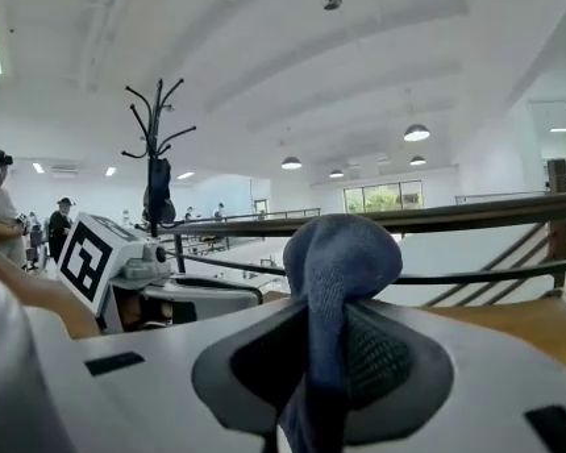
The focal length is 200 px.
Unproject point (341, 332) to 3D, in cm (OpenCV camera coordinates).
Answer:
(2.9, 5.8, 10.0)

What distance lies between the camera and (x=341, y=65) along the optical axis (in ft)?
10.95

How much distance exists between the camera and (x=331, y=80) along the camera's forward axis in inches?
151.58

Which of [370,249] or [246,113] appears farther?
[246,113]

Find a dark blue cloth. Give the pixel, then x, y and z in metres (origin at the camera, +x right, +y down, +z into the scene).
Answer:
[342, 246], at (0.032, 0.012, 0.106)

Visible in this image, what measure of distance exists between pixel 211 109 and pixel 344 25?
3.91 metres

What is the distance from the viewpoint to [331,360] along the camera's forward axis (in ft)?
0.33

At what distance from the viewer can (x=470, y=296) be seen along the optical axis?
5.236ft

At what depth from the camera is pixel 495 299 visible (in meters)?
1.38

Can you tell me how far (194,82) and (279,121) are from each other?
8.749 feet

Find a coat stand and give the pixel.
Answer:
[158,148]

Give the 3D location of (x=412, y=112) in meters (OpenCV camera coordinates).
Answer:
(3.751, -3.354, 4.486)

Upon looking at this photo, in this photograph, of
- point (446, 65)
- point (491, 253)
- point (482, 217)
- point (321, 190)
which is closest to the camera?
point (482, 217)

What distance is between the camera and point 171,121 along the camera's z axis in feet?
16.78

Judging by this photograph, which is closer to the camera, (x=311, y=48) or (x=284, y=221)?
(x=284, y=221)

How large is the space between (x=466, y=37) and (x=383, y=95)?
2484 millimetres

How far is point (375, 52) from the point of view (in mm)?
2851

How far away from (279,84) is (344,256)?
518.9 centimetres

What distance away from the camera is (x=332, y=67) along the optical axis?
135.66 inches
